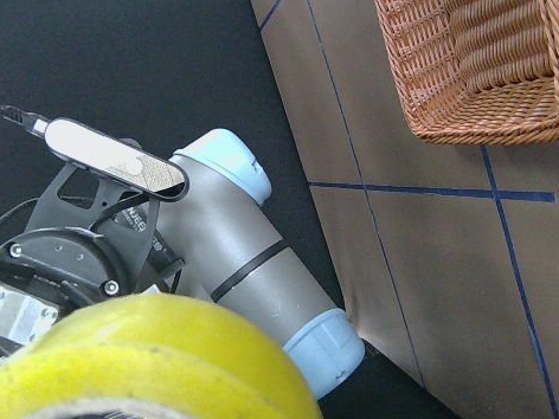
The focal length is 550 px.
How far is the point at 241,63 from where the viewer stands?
4.461ft

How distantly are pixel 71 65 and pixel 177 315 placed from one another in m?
1.310

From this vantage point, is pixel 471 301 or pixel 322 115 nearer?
pixel 471 301

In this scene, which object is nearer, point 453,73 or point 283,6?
point 453,73

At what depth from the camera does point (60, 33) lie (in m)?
1.277

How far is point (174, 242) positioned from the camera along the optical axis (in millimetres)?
440

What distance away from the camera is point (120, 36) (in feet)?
4.273

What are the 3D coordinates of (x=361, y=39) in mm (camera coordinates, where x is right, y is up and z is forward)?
(120, 249, 802)

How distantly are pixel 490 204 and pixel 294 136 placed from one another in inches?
31.18

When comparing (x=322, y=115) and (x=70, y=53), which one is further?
(x=70, y=53)

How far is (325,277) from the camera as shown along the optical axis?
4.773 feet

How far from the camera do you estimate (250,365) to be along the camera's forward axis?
0.117 metres

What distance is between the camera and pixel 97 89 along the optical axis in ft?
4.285

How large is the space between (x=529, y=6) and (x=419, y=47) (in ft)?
0.459

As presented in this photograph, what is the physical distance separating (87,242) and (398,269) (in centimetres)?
72.5

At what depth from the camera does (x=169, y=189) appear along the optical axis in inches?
14.24

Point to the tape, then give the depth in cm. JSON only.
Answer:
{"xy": [152, 356], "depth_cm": 10.6}

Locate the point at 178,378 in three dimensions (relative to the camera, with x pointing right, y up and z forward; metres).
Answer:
(-0.020, -0.033, 0.106)
